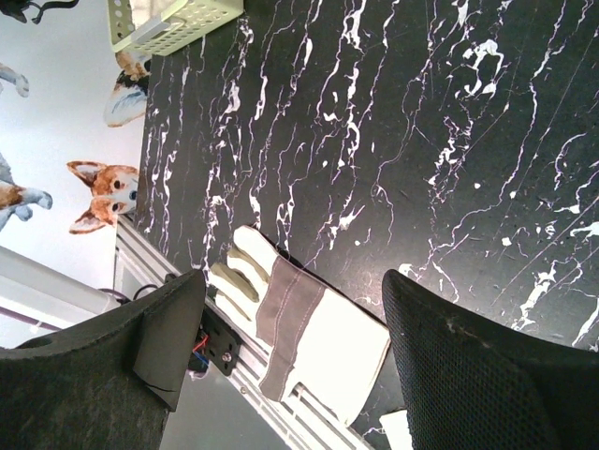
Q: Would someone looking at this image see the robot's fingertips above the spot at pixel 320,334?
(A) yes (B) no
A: A
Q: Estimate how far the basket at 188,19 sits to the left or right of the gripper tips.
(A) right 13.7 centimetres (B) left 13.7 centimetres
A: B
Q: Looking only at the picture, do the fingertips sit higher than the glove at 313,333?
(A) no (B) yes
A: B
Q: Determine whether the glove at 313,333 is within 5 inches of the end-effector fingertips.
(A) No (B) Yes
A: A
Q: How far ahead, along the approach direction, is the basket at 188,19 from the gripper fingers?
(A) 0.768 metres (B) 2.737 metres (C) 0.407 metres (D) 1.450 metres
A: C
